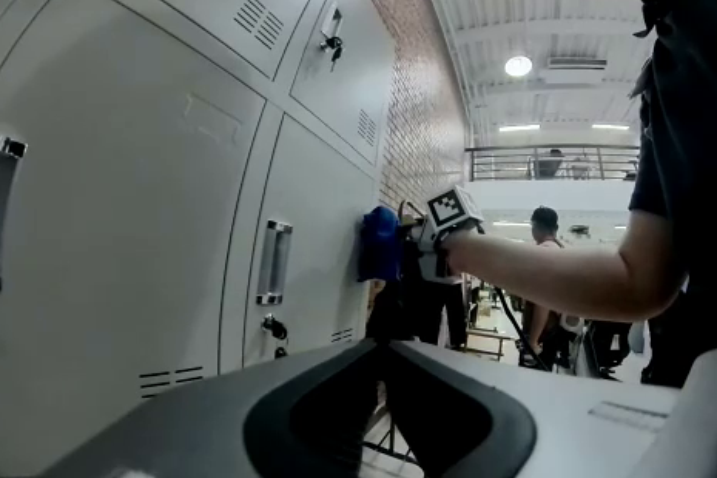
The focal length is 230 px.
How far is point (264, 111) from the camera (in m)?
0.25
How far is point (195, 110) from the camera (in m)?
0.17
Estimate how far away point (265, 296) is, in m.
0.26
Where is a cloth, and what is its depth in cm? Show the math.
Pixel: (380, 244)
Opposite edges: (379, 207), (379, 279)
Size in the image = 279 − 207 = 72 px
True size ≈ 14.2 cm
Depth = focal length × true size / size in the image = 230 × 14.2 / 72 = 45.4 cm
